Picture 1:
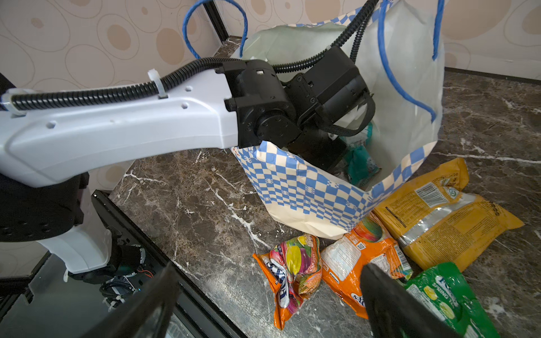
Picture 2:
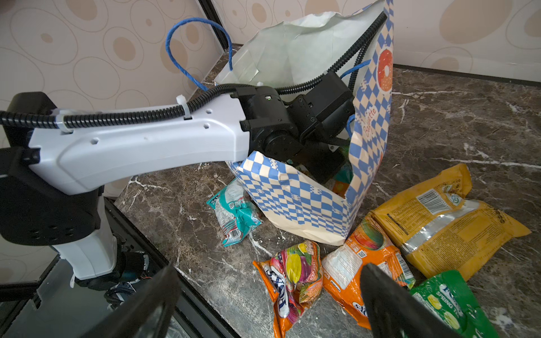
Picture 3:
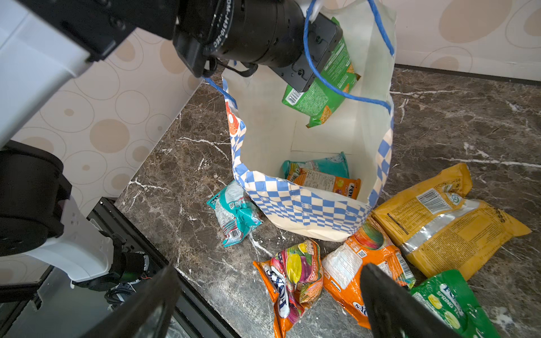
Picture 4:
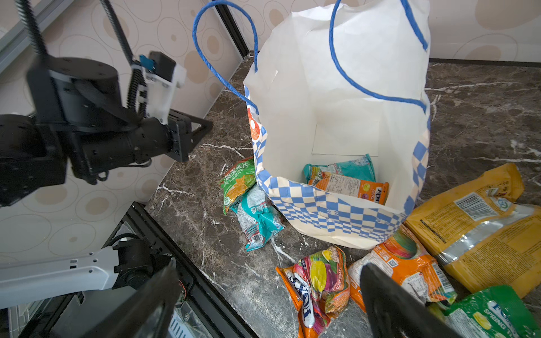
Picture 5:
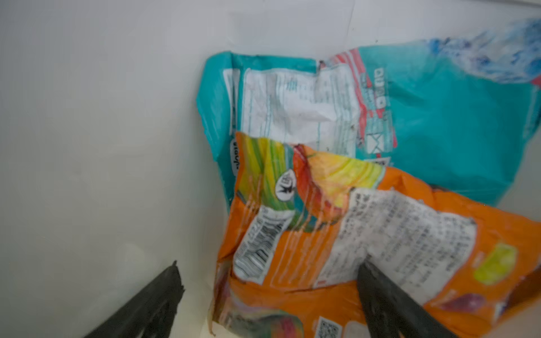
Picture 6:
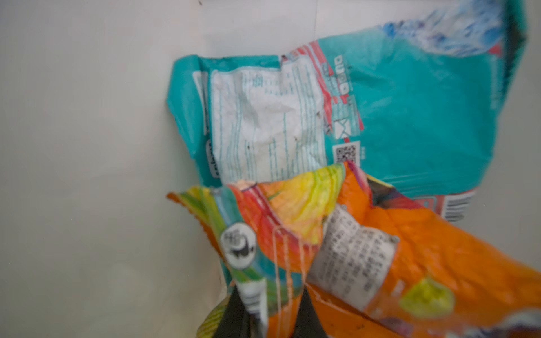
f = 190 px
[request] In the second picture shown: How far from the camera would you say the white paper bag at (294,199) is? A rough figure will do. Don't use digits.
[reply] twenty-three centimetres
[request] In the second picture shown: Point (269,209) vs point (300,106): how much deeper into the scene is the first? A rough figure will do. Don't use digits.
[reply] five centimetres
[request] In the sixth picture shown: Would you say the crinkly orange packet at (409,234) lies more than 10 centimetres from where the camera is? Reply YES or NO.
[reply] NO
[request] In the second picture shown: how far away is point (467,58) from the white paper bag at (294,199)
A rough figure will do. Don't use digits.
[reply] fifty-seven centimetres
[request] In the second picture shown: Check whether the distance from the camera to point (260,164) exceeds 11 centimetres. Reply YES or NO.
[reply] YES
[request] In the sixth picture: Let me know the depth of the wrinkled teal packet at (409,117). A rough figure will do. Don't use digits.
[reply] eight centimetres
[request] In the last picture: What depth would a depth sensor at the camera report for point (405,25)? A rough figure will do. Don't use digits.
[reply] eight centimetres
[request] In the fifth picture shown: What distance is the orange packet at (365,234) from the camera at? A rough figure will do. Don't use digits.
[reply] seven centimetres
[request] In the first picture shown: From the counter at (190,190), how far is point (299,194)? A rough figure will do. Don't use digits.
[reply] thirty-eight centimetres
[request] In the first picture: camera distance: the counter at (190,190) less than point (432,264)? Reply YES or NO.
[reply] NO
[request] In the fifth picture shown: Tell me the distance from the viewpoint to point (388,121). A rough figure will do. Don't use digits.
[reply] eight centimetres
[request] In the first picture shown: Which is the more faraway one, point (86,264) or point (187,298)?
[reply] point (187,298)
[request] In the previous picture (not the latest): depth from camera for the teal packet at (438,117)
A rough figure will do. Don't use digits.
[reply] eight centimetres
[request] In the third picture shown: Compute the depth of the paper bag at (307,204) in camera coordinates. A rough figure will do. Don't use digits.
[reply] twenty-one centimetres
